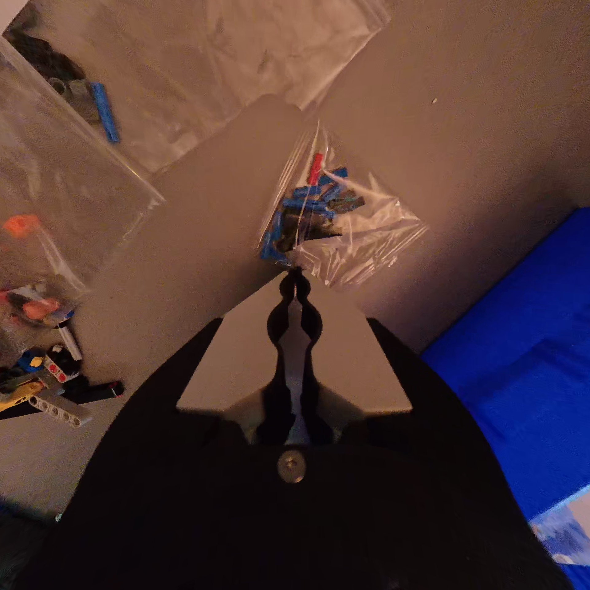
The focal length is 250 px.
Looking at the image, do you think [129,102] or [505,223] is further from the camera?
[505,223]

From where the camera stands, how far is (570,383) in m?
0.101

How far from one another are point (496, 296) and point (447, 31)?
5.74 inches

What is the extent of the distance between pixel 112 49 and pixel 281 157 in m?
0.087

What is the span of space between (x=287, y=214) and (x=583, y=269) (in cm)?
15.5

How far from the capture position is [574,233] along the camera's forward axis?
14.2cm

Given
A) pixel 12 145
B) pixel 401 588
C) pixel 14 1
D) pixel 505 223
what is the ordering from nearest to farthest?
pixel 401 588 < pixel 14 1 < pixel 12 145 < pixel 505 223

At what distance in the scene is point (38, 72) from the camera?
11.3cm

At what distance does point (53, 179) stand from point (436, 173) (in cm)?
20.8

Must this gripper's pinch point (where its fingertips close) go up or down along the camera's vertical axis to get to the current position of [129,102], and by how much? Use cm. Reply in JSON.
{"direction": "up", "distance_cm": 7.9}

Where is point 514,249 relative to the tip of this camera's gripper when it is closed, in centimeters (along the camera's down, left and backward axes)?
(-1.4, -14.0, -0.7)

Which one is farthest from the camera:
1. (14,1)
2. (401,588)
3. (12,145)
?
(12,145)

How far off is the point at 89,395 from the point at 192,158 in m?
0.173

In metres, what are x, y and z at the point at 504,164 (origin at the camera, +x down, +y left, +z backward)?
(-0.075, -0.120, -0.142)

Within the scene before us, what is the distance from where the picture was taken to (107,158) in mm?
129

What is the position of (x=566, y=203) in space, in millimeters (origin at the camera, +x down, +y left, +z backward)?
(-56, -165, -151)

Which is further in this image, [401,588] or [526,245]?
[526,245]

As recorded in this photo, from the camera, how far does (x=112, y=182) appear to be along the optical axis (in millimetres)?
133

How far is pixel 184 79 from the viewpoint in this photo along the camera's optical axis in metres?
0.120

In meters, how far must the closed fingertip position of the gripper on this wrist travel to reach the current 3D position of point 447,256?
0.098

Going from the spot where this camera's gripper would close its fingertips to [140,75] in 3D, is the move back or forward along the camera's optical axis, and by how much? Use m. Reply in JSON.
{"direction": "back", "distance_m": 0.035}

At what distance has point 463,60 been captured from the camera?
0.406 feet

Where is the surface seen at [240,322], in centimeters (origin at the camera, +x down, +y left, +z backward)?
(1.0, 2.0, -9.2)

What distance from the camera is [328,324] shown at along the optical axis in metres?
0.092

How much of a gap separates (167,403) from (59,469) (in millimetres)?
238

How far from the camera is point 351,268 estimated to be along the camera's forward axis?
157mm
